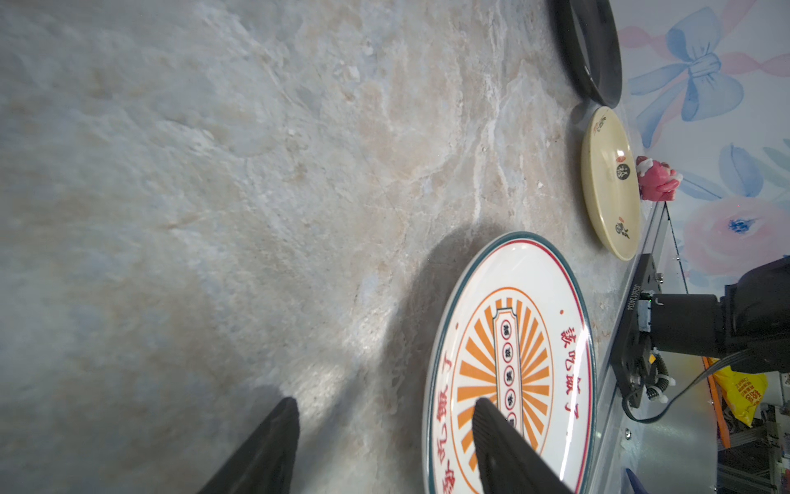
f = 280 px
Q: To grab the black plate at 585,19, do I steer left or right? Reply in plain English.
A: With respect to the fingers, the black plate is located on the right.
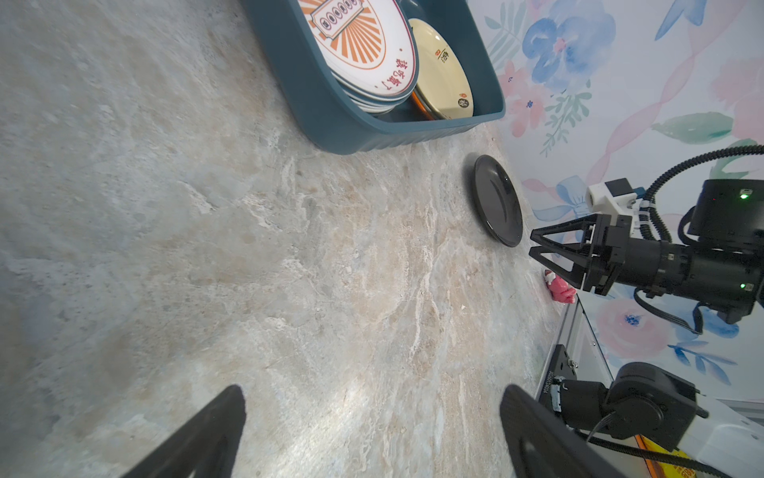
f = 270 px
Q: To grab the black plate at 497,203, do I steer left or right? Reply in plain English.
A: With respect to the fingers, the black plate at 497,203 is located on the right.
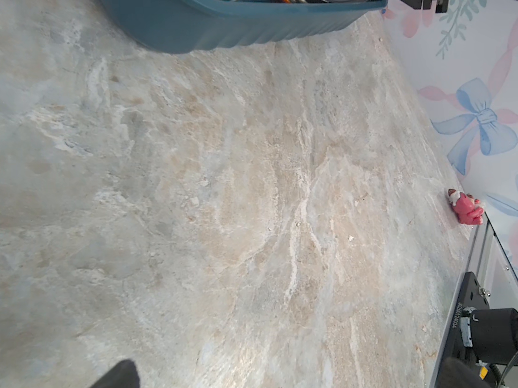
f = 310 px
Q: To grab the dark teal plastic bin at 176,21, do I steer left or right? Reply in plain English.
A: With respect to the fingers, the dark teal plastic bin is located on the left.
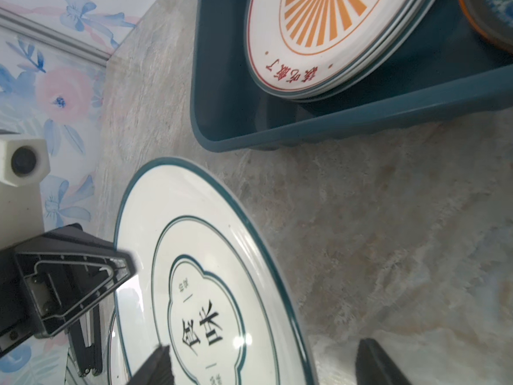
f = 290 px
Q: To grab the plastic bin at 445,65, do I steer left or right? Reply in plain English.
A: With respect to the fingers, the plastic bin is located on the right.
